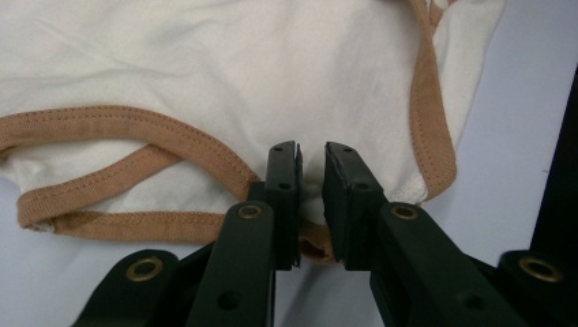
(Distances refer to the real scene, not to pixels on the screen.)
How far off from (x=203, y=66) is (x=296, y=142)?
2.30 inches

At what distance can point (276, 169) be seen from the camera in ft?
0.274

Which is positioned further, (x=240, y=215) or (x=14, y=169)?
(x=14, y=169)

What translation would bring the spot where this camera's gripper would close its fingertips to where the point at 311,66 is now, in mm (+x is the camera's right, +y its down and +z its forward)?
(0, -51, 17)

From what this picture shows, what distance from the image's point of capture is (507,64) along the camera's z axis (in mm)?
140

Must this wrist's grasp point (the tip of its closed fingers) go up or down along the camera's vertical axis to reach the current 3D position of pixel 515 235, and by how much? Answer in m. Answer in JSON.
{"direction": "down", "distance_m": 0.019}

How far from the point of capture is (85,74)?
0.130 meters

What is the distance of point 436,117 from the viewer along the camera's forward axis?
0.120 metres

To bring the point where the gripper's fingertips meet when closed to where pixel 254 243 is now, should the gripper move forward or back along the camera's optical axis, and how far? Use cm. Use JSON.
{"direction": "back", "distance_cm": 5.3}

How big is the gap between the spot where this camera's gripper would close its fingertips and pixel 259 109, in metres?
0.037

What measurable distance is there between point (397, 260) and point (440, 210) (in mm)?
62

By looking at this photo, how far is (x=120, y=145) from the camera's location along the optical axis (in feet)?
0.384

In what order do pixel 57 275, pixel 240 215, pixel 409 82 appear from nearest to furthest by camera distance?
pixel 240 215 → pixel 57 275 → pixel 409 82

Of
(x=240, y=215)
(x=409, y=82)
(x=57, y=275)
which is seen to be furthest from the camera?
(x=409, y=82)

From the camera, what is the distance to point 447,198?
113mm

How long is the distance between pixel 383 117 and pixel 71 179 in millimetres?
118

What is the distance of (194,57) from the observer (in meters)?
0.133

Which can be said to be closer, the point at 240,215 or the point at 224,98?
the point at 240,215

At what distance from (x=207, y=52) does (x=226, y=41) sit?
11 mm

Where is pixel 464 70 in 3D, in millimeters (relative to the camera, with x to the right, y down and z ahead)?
(81, -43, 136)

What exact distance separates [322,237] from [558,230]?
0.299 ft

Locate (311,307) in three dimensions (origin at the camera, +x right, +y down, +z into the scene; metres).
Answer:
(0.007, 0.048, 0.098)

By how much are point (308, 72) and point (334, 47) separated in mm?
19

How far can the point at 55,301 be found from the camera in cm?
9.6

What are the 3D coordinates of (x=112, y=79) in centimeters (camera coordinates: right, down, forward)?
(-7.1, -3.4, 11.8)

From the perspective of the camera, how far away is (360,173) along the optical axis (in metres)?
0.081

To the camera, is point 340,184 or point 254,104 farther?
point 254,104
